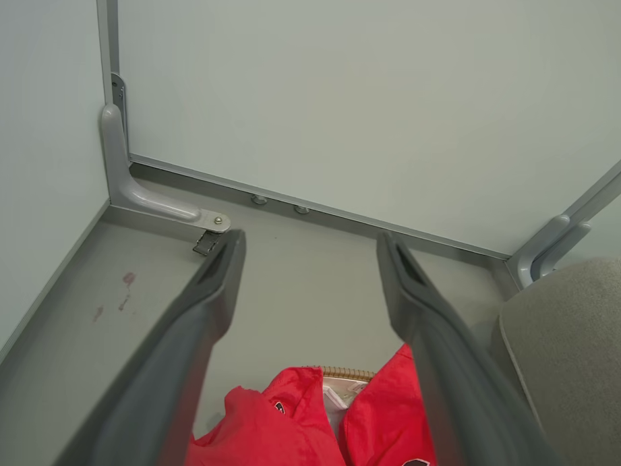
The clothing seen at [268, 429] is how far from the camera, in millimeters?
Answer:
The clothing seen at [268, 429] sits about 325 mm away.
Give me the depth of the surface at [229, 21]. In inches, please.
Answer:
18.7 in or so.
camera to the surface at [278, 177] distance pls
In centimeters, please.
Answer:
Maybe 68.1 cm.
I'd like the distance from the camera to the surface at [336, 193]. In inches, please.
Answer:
I'd estimate 28.0 in.
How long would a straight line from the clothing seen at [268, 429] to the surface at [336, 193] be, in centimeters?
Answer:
Just about 48.7 cm.
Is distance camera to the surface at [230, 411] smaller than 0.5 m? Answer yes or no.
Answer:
yes
